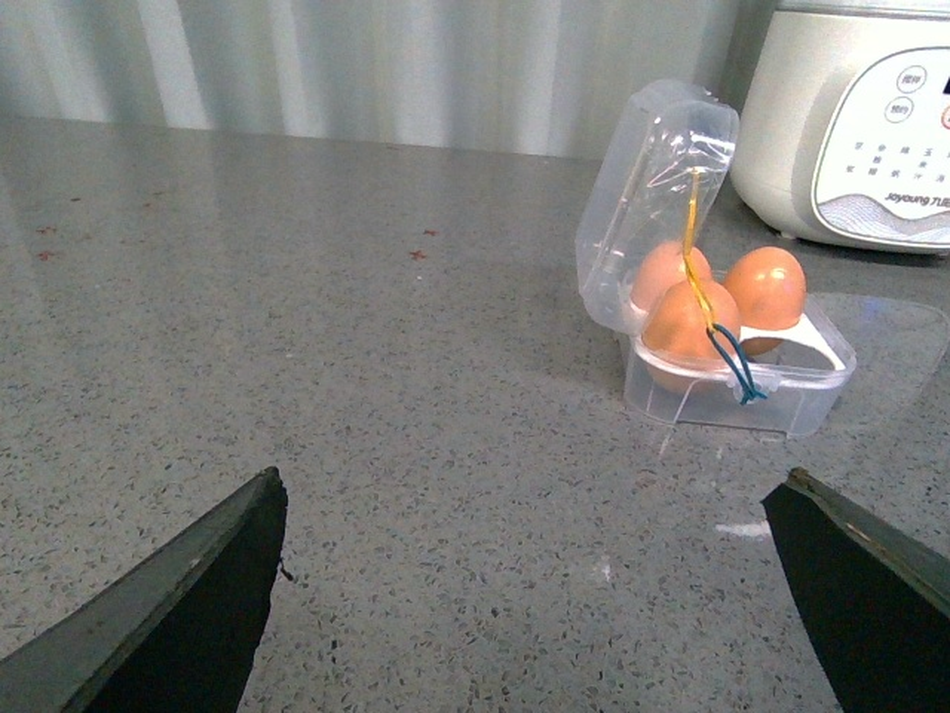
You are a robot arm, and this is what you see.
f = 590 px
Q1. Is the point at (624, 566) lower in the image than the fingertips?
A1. Yes.

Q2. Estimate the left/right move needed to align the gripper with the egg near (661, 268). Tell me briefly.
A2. From here, 8.0 centimetres to the right.

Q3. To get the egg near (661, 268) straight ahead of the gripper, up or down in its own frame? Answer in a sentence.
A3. The gripper should go down.

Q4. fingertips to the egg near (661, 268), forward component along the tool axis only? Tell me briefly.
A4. About 18.8 centimetres along the axis.

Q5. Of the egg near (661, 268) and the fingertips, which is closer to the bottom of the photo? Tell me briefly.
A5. The fingertips are closer to the bottom edge than the egg near (661, 268).

